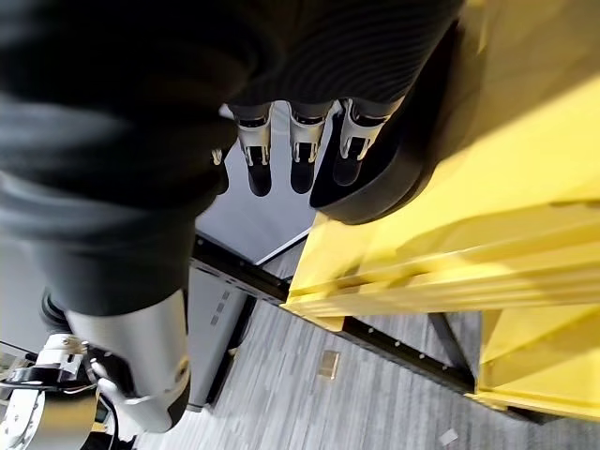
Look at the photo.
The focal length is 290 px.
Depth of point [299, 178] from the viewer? 18.8 centimetres
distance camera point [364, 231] 30.4 centimetres
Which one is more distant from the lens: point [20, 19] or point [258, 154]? Point [258, 154]
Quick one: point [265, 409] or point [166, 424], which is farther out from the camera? Point [265, 409]
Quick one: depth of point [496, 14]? 26.8 centimetres
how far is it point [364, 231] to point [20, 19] 29.1 centimetres
